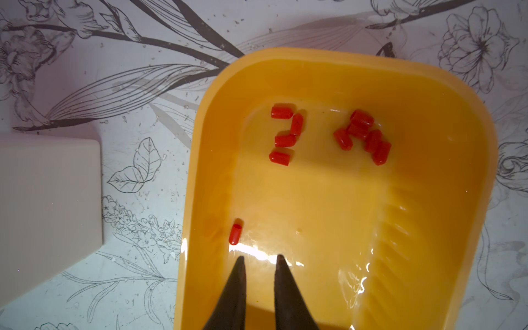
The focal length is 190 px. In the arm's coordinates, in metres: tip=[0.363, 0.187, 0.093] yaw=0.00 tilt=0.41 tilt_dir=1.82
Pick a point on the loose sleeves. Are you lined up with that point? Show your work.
Loose sleeves: pixel (359, 134)
Going straight down, the gripper lands at: (269, 213)
Offset right in the picture: about 0.075 m
Offset up in the picture: about 0.069 m
Picture right, in the arm's axes = (cos(yaw), sin(yaw)) = (cos(0.00), sin(0.00)) = (1.000, 0.000)
Picture up, in the arm's axes = (-sin(yaw), cos(yaw)) = (0.000, 1.000)
Move = offset right * picture right + offset up * picture up = 0.075 * (1.000, 0.000) + 0.069 * (0.000, 1.000) = (0.075, 0.069) m
Target = tip + move = (0.363, 0.187) + (0.075, 0.069) = (0.438, 0.256) m
Distance to move = sqrt(0.075^2 + 0.069^2) = 0.102 m
Lined up (within 0.02 m)? 0.102 >= 0.02, so no
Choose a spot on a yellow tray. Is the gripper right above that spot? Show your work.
Yellow tray: pixel (428, 94)
Going straight down, the gripper lands at: (269, 213)
Offset right in the picture: about 0.092 m
Offset up in the picture: about 0.086 m
Picture right, in the arm's axes = (cos(yaw), sin(yaw)) = (cos(0.00), sin(0.00)) = (1.000, 0.000)
Picture up, in the arm's axes = (-sin(yaw), cos(yaw)) = (0.000, 1.000)
Move = offset right * picture right + offset up * picture up = 0.092 * (1.000, 0.000) + 0.086 * (0.000, 1.000) = (0.092, 0.086) m
Target = tip + move = (0.363, 0.187) + (0.092, 0.086) = (0.455, 0.273) m
Distance to move = sqrt(0.092^2 + 0.086^2) = 0.126 m
Lined up (within 0.02 m)? 0.126 >= 0.02, so no
